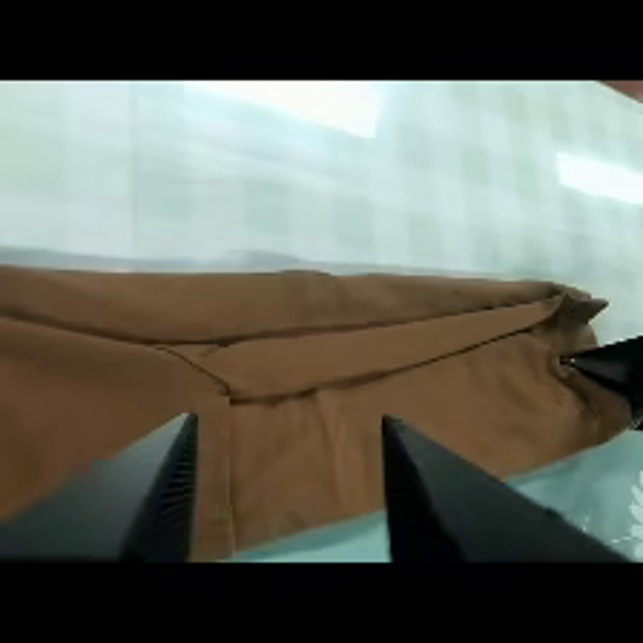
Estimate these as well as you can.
In this image, the depth of the point at (331, 302) is roughly 18.8 inches.
The camera's distance to the point at (411, 202) comes out to 22.3 inches.
Between the point at (58, 170) and the point at (532, 334), the more distant from the lens is the point at (532, 334).
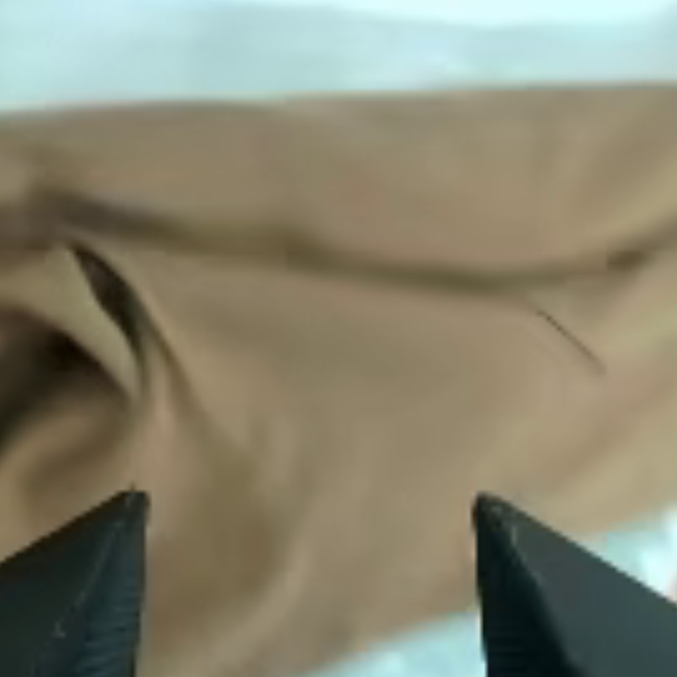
In this image, the depth of the point at (584, 318) is roughly 14.6 inches.
The camera's distance to the point at (238, 117) comes out to 9.8 inches.
Between the point at (152, 188) and the point at (338, 488), the more distant from the lens is the point at (338, 488).
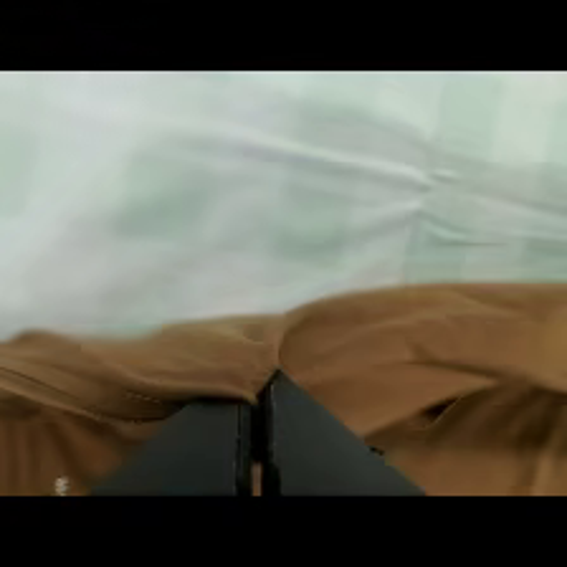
In this image, the depth of the point at (279, 282) is roughly 12.4 inches.
The camera's distance to the point at (251, 193) comes out to 11.9 inches.
Between the point at (545, 178) and the point at (44, 173), the more distant from the lens is the point at (545, 178).
